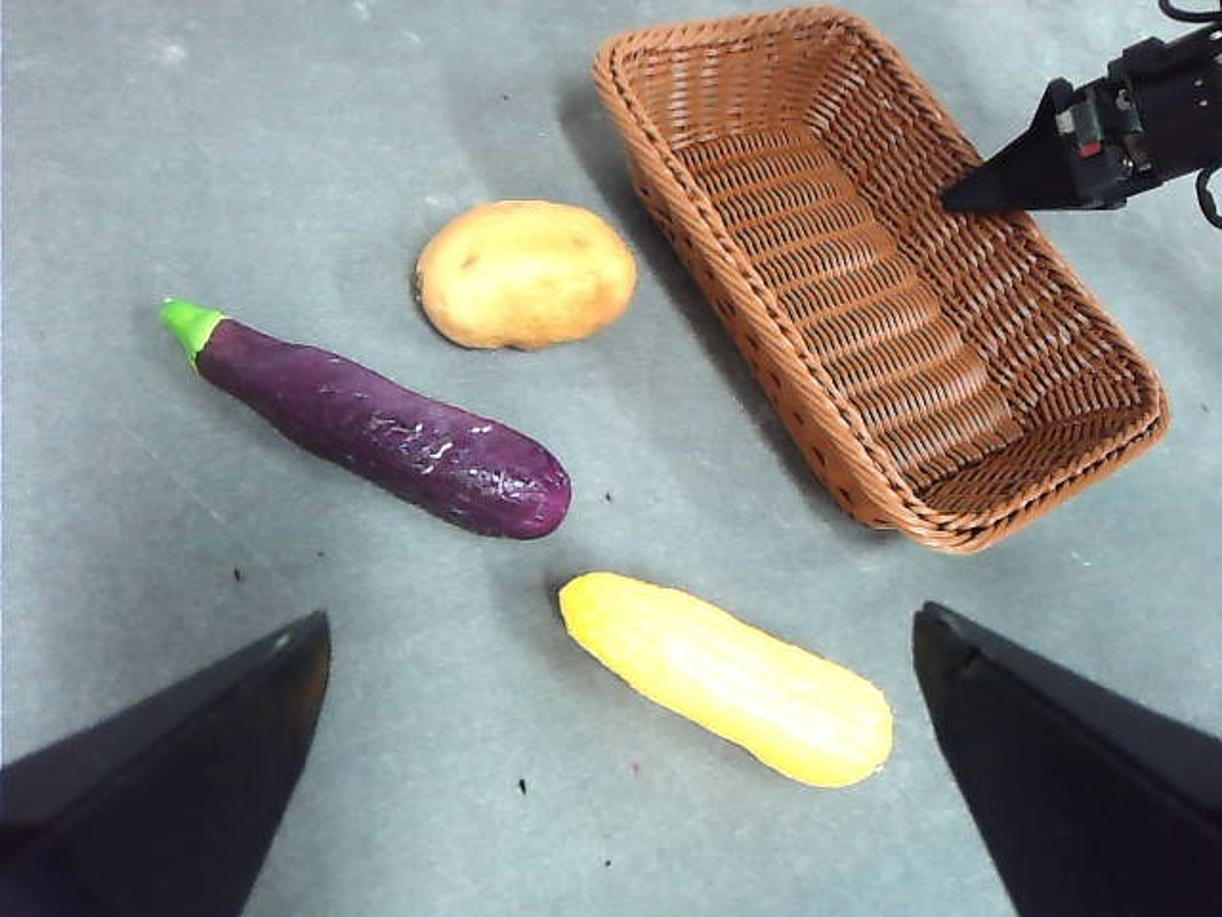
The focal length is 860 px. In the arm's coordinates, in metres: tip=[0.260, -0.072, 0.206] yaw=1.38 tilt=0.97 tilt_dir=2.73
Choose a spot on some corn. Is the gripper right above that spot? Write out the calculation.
Corn: at (724, 679)
Where the gripper would land: (448, 849)
Gap right in the image ≈ 0.086 m
Gap up in the image ≈ 0.052 m
Image right, in the arm's axes = (cos(yaw), sin(yaw)) = (cos(1.38), sin(1.38)) = (0.190, 0.982)
Image up, in the arm's axes = (-sin(yaw), cos(yaw)) = (-0.982, 0.190)
Move = gap right · image right + gap up · image up = 0.086 · (0.190, 0.982) + 0.052 · (-0.982, 0.190) = (-0.035, 0.094) m
Goal = tip + move = (0.260, -0.072) + (-0.035, 0.094) = (0.225, 0.022) m
Distance to move = √((-0.035)² + 0.094²) = 0.100 m
Lined up (within 0.02 m)? 0.100 ≥ 0.02, so no
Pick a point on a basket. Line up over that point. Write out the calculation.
Basket: at (705, 249)
Where the gripper would land: (448, 849)
Gap right in the image ≈ 0.077 m
Gap up in the image ≈ 0.237 m
Image right, in the arm's axes = (cos(yaw), sin(yaw)) = (cos(1.38), sin(1.38)) = (0.190, 0.982)
Image up, in the arm's axes = (-sin(yaw), cos(yaw)) = (-0.982, 0.190)
Move = gap right · image right + gap up · image up = 0.077 · (0.190, 0.982) + 0.237 · (-0.982, 0.190) = (-0.218, 0.121) m
Goal = tip + move = (0.260, -0.072) + (-0.218, 0.121) = (0.042, 0.049) m
Distance to move = √((-0.218)² + 0.121²) = 0.249 m
Lined up before the move (within 0.02 m)? 0.249 ≥ 0.02, so no
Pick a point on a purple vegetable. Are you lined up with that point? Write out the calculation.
Purple vegetable: at (382, 426)
Where the gripper would land: (448, 849)
Gap right in the image ≈ -0.044 m
Gap up in the image ≈ 0.132 m
Image right, in the arm's axes = (cos(yaw), sin(yaw)) = (cos(1.38), sin(1.38)) = (0.190, 0.982)
Image up, in the arm's axes = (-sin(yaw), cos(yaw)) = (-0.982, 0.190)
Move = gap right · image right + gap up · image up = -0.044 · (0.190, 0.982) + 0.132 · (-0.982, 0.190) = (-0.138, -0.018) m
Goal = tip + move = (0.260, -0.072) + (-0.138, -0.018) = (0.122, -0.090) m
Distance to move = √((-0.138)² + (-0.018)²) = 0.139 m
Lined up (within 0.02 m)? 0.139 ≥ 0.02, so no
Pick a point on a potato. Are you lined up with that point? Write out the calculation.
Potato: at (524, 274)
Where the gripper would land: (448, 849)
Gap right in the image ≈ 0.000 m
Gap up in the image ≈ 0.209 m
Image right, in the arm's axes = (cos(yaw), sin(yaw)) = (cos(1.38), sin(1.38)) = (0.190, 0.982)
Image up, in the arm's axes = (-sin(yaw), cos(yaw)) = (-0.982, 0.190)
Move = gap right · image right + gap up · image up = 0.000 · (0.190, 0.982) + 0.209 · (-0.982, 0.190) = (-0.205, 0.040) m
Goal = tip + move = (0.260, -0.072) + (-0.205, 0.040) = (0.055, -0.032) m
Distance to move = √((-0.205)² + 0.040²) = 0.209 m
Lined up (within 0.02 m)? 0.209 ≥ 0.02, so no
